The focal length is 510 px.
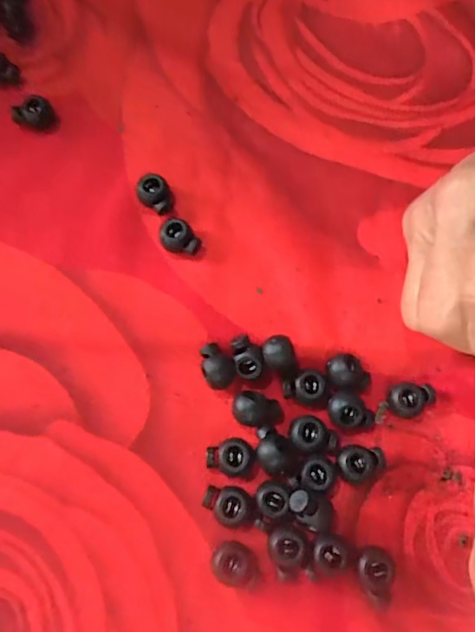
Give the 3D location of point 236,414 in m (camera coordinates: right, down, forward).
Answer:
(-0.001, 0.041, 0.210)

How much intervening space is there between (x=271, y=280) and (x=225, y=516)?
0.10m

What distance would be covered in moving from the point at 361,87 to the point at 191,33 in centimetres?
9.8

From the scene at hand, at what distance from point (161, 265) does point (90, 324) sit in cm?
4.2

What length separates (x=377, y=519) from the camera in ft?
0.68

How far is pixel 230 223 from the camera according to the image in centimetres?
24.3

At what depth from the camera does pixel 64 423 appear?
8.41 inches

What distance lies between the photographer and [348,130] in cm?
26.0

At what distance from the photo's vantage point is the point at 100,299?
0.23 metres

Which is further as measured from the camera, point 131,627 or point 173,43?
point 173,43

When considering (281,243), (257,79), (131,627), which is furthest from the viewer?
(257,79)

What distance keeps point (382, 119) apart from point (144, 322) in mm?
161

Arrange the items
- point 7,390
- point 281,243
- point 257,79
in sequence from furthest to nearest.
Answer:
point 257,79
point 281,243
point 7,390

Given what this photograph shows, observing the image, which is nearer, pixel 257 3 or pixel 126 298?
pixel 126 298

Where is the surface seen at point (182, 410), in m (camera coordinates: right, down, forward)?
(-0.024, 0.041, 0.219)

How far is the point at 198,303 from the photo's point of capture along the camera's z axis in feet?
0.75

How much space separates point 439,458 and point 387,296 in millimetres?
74

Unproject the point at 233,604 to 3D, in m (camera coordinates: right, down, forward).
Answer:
(-0.002, 0.112, 0.195)

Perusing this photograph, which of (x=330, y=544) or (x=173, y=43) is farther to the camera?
(x=173, y=43)

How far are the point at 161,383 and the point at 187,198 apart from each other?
0.297 feet

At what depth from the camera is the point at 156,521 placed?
0.20 m

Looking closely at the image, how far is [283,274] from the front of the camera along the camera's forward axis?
0.23 metres

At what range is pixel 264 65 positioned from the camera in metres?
0.27
